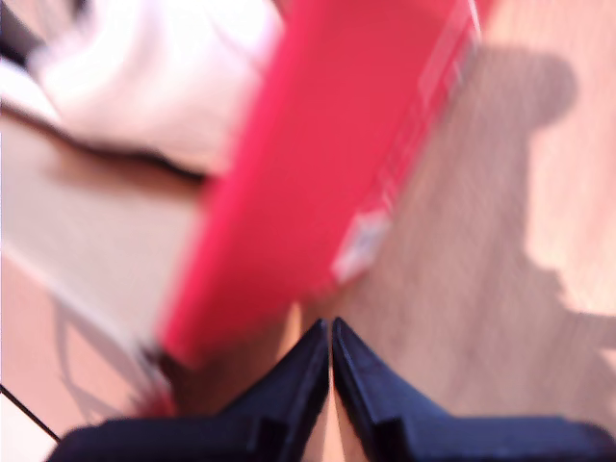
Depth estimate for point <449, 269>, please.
170 mm.
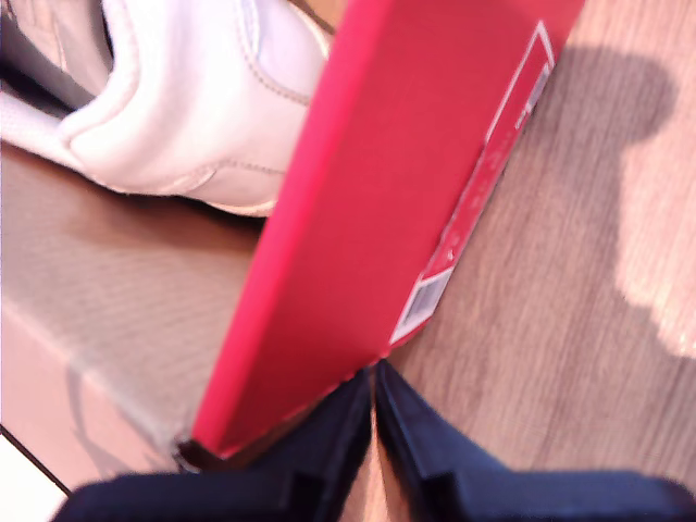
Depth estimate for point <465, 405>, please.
180 mm.
